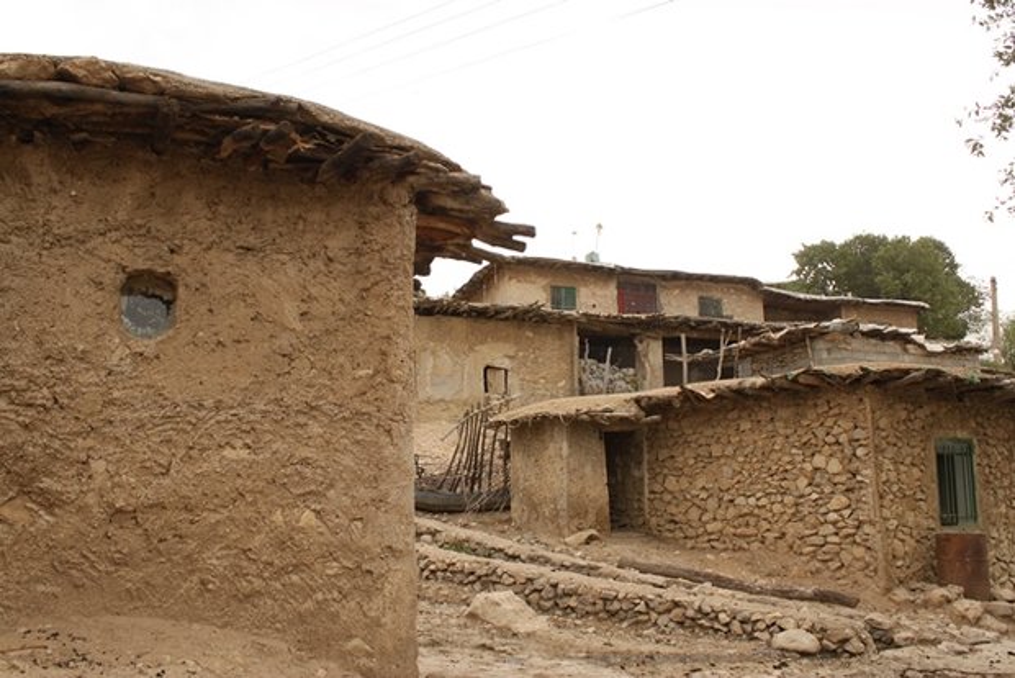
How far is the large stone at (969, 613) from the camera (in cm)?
1075.8
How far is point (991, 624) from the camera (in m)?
10.699
